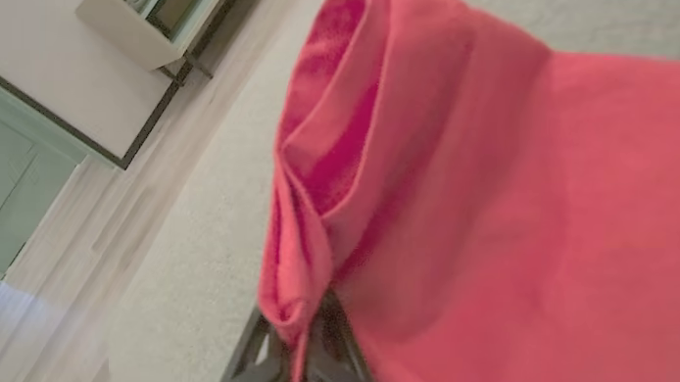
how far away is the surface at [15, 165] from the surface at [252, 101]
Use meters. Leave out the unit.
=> 2.76
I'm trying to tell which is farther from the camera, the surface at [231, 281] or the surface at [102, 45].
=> surface at [102, 45]
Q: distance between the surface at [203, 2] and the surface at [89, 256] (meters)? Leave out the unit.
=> 1.10
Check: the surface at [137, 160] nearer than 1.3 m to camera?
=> No.
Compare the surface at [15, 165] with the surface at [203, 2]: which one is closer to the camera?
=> surface at [203, 2]
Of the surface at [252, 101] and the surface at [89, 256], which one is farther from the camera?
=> surface at [89, 256]
